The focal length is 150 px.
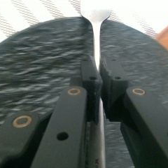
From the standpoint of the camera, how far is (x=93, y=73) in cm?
8.9

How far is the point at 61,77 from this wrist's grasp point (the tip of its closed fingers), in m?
0.031

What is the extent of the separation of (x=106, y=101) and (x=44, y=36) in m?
0.070

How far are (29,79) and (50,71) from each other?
18 mm

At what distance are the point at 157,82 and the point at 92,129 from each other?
8.1cm

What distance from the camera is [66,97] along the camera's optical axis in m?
0.074

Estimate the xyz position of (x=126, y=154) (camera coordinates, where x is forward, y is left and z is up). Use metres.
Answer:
(0.129, -0.037, -0.060)

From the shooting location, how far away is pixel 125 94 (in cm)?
7.9

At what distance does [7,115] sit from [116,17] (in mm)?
132

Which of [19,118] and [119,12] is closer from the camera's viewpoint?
[19,118]

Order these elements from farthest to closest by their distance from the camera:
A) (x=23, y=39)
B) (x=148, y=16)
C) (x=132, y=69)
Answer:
(x=148, y=16) → (x=132, y=69) → (x=23, y=39)

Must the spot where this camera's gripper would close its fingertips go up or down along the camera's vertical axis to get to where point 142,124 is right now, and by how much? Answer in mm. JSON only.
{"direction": "down", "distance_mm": 21}

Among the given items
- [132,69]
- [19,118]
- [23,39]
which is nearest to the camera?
[19,118]

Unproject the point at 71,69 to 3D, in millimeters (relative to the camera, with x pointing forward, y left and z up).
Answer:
(126, 10, 12)

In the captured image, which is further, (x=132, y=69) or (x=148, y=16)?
(x=148, y=16)

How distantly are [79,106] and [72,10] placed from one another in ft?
0.370

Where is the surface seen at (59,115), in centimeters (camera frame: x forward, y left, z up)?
(6.2, 1.0, -1.3)

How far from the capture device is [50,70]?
0.401 feet

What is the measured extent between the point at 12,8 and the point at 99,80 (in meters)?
0.112

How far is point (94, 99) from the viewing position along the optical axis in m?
0.087

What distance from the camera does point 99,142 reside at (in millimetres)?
89

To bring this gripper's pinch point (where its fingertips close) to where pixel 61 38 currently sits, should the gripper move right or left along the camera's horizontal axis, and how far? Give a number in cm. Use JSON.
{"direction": "left", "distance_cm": 2.5}

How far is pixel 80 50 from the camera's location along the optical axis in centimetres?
12.5

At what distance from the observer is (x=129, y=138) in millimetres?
74

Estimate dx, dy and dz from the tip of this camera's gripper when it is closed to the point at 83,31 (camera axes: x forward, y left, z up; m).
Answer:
(0.014, 0.008, 0.038)

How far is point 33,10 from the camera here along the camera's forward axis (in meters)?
0.141
